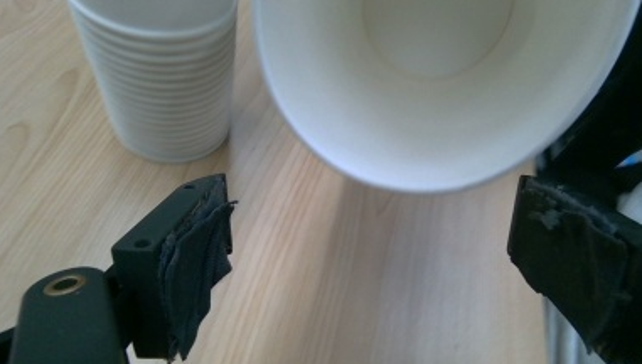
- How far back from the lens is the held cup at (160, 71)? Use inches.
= 6.6
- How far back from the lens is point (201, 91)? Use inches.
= 7.5
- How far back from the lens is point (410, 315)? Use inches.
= 8.4
